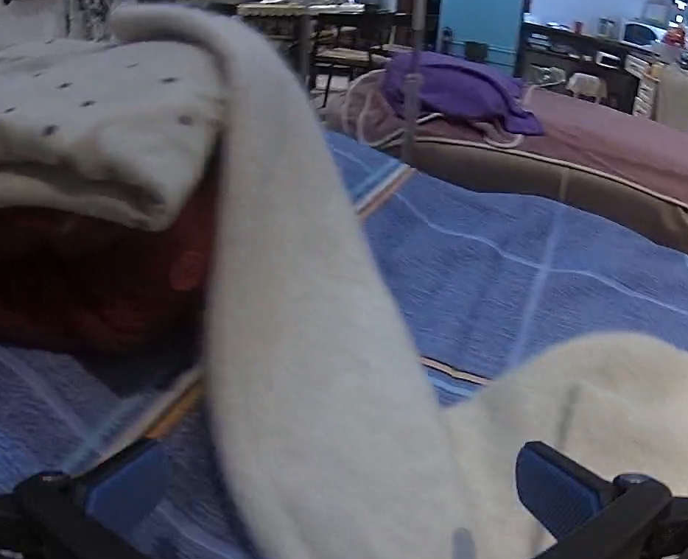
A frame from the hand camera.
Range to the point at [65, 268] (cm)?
About 19.3 centimetres
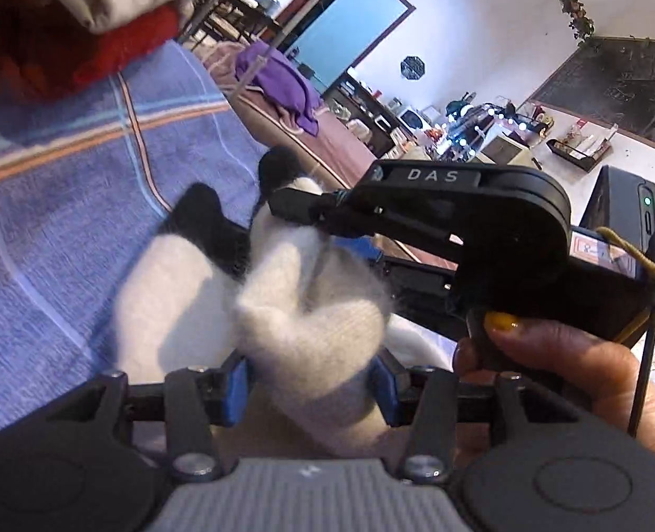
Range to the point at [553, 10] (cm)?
About 321.1 centimetres
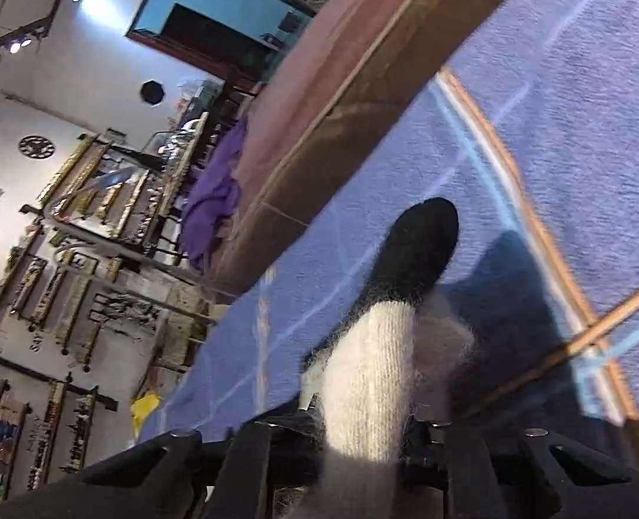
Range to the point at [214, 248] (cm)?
About 99.5 centimetres
